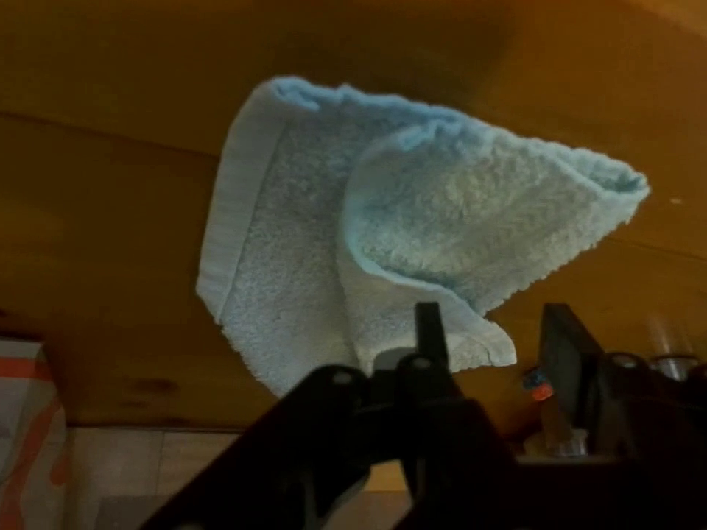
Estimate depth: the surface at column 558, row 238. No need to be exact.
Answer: 17 cm
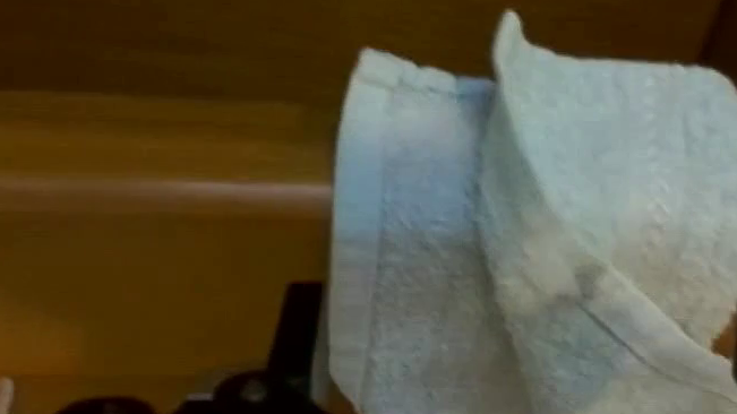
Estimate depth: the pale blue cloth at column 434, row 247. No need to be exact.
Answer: 23 cm
